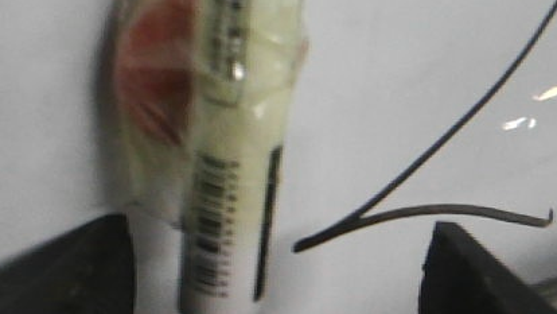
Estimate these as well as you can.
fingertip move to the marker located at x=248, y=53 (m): left 0.004; up 0.043; back 0.012
